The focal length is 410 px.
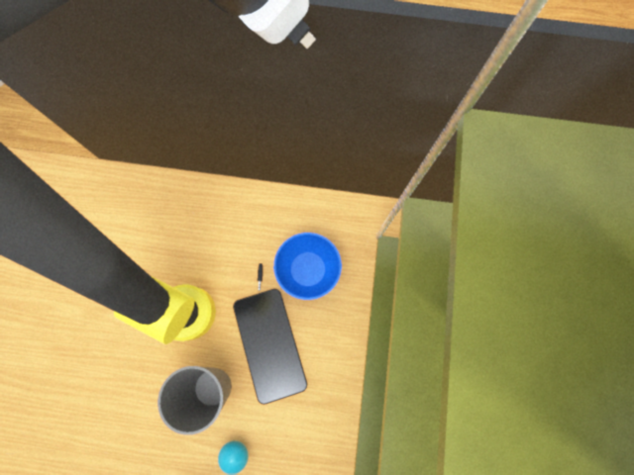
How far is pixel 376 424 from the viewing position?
0.556 metres

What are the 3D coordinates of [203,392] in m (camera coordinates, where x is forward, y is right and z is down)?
(0.571, -0.159, 0.217)

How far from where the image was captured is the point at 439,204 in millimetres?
438

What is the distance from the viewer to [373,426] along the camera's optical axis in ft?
1.822

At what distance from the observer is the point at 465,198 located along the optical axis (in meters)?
0.250

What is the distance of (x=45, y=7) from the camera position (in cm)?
17.3

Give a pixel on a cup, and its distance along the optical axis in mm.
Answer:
(193,398), 557 mm

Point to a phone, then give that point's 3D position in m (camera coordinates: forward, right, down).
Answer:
(269, 346), at (0.581, -0.067, 0.156)

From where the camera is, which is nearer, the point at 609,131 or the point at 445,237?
the point at 609,131

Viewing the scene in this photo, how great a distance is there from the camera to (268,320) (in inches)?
23.22

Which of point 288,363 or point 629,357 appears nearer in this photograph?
point 629,357

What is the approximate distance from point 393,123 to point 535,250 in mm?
542

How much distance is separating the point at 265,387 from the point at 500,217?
1.414ft

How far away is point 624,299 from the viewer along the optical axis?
0.237m

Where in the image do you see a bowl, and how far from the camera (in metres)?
(307, 266), 0.612 metres

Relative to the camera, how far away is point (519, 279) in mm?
239

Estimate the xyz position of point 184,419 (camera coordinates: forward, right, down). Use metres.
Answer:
(0.498, -0.161, 0.222)

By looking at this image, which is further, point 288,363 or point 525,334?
point 288,363

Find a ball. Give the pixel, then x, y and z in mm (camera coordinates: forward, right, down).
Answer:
(233, 457), at (521, -107, 281)

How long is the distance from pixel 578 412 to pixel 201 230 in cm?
52.7

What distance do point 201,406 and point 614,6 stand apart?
6.038 ft
